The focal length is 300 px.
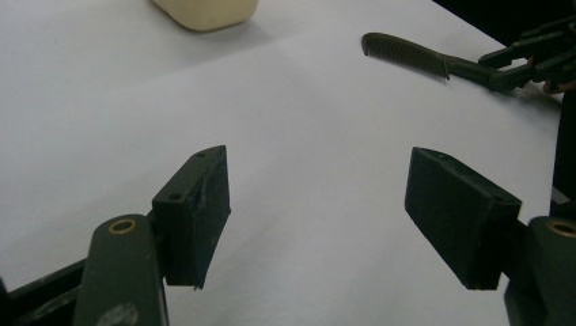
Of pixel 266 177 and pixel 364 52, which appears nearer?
pixel 266 177

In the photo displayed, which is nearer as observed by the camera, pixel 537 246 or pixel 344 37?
pixel 537 246

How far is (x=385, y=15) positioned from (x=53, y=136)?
0.404 meters

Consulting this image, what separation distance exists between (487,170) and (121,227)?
0.291m

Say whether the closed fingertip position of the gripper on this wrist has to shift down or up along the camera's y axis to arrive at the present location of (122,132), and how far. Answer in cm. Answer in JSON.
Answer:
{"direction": "up", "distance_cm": 2.0}

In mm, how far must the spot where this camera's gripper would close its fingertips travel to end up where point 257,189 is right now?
72

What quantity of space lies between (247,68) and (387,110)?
13.0cm

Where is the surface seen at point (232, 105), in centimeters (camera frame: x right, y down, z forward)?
(-4.0, -4.2, 21.1)

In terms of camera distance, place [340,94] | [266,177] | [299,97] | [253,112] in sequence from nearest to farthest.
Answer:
[266,177]
[253,112]
[299,97]
[340,94]

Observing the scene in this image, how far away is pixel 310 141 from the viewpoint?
0.214m

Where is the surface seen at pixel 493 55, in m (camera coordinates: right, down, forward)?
(0.257, -0.135, 0.366)

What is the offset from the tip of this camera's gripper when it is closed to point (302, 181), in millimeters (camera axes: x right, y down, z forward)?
(-1, 10, 79)

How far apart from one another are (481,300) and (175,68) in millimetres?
256

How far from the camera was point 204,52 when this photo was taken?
0.235 meters

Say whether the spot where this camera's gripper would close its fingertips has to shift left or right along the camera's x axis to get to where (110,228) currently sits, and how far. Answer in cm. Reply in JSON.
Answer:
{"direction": "left", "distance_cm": 5.2}

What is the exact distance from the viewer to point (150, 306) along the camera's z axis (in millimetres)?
48

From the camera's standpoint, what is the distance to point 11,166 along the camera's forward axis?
14.1 centimetres

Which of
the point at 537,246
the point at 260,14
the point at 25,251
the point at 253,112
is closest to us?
the point at 537,246

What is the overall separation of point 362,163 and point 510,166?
16.9 cm

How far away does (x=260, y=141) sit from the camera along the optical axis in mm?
199

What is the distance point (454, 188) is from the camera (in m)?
0.083

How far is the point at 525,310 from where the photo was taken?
63 mm

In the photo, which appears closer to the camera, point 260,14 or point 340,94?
point 340,94

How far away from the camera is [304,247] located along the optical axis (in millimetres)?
164

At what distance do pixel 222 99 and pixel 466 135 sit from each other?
0.236 meters

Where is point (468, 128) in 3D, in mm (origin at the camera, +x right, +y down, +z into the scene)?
(182, -35, 296)

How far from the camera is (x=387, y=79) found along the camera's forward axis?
0.992 ft
